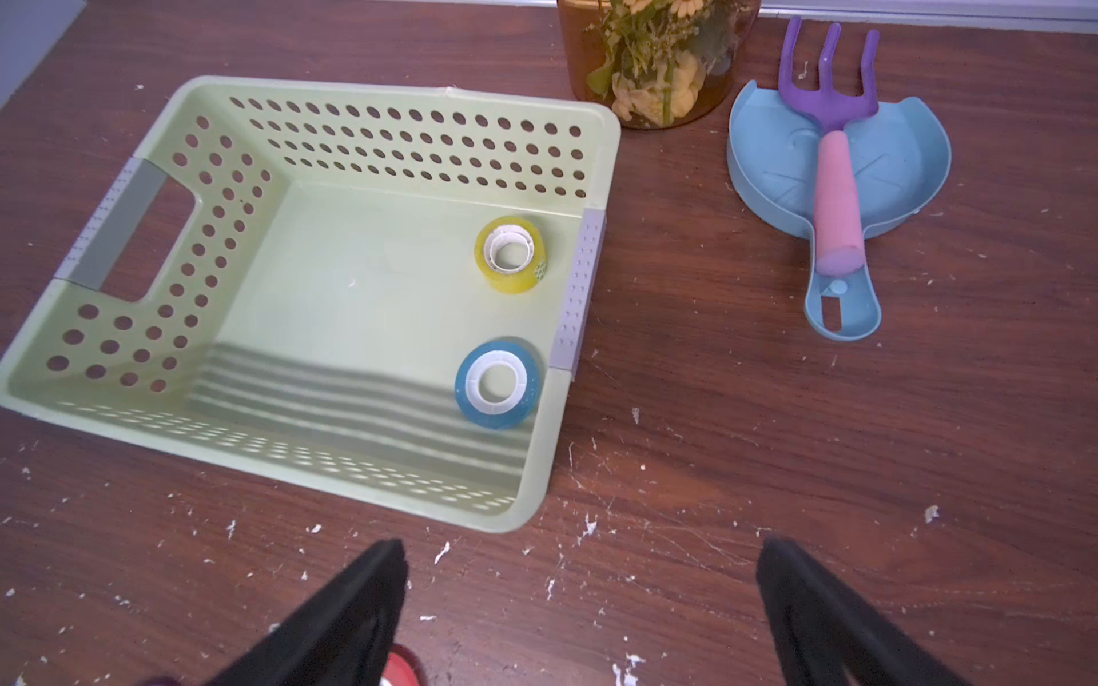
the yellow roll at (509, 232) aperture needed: 0.05 m
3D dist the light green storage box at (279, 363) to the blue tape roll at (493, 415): 0.17 m
